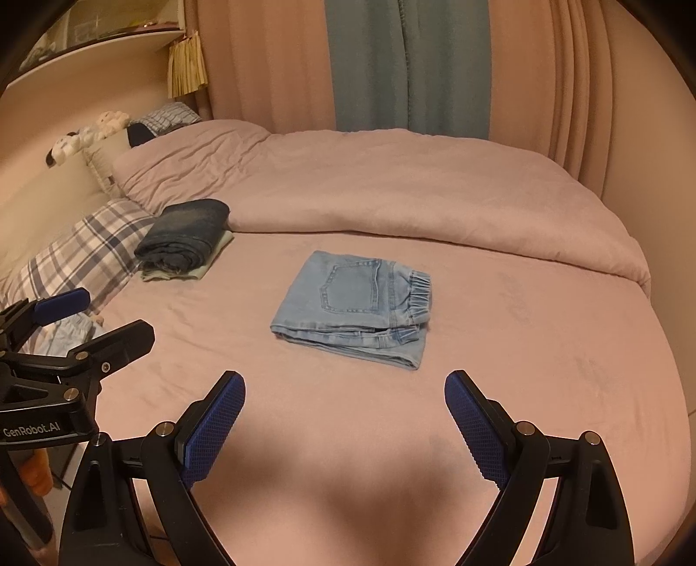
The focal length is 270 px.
line length the plaid cloth seen at (119, 230) to the jeans seen at (349, 305): 71.1 centimeters
object width the jeans seen at (349, 305): 22.2 centimeters
true distance the dark garment seen at (182, 238) to the pink duvet seen at (344, 460): 53.9 centimeters
less depth (the dark garment seen at (182, 238) vs the jeans seen at (349, 305)): the jeans
